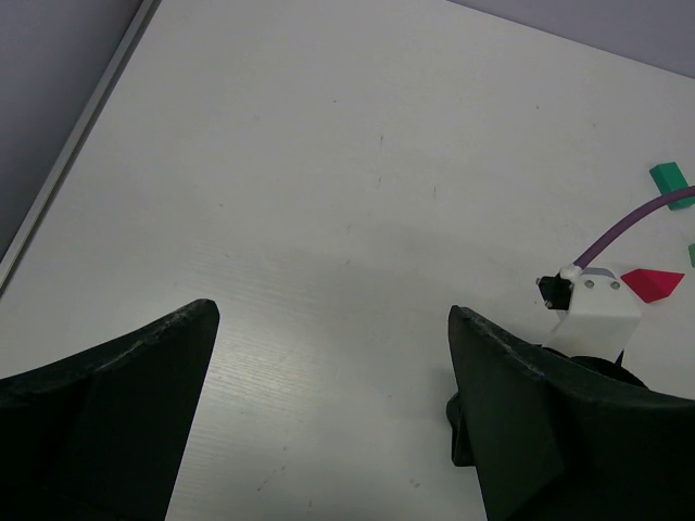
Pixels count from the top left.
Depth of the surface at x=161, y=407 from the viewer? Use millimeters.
Maybe 108 millimeters.
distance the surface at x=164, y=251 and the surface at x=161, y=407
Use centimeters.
approx 32.6 centimeters
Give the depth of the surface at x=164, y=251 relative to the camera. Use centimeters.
It's 40.4 centimeters away.
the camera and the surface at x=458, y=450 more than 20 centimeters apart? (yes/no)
yes
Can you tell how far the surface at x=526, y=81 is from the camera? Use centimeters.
The surface at x=526, y=81 sits about 56.4 centimeters away.
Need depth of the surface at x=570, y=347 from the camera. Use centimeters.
The surface at x=570, y=347 sits about 29.6 centimeters away.
